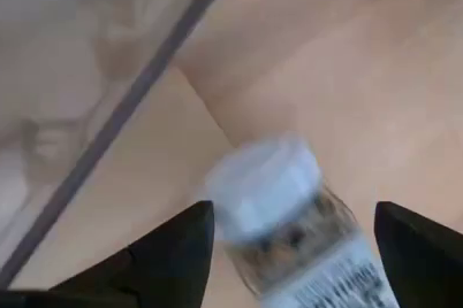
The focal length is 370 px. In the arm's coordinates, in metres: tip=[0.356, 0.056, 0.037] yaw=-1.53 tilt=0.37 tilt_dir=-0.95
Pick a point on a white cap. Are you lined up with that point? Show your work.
White cap: pixel (263, 179)
Going straight down, the gripper lands at: (278, 206)
Gap right in the image ≈ -0.004 m
Gap up in the image ≈ 0.008 m
Image right, in the arm's axes = (cos(yaw), sin(yaw)) = (cos(-1.53), sin(-1.53)) = (0.041, -0.999)
Image up, in the arm's axes = (-sin(yaw), cos(yaw)) = (0.999, 0.041)
Move = gap right × image right + gap up × image up = -0.004 × (0.041, -0.999) + 0.008 × (0.999, 0.041) = (0.008, 0.004) m
Target = tip + move = (0.356, 0.056) + (0.008, 0.004) = (0.364, 0.060) m
Length of the move = √(0.008² + 0.004²) = 0.009 m
Lined up (within 0.02 m)? 0.009 < 0.02, so yes
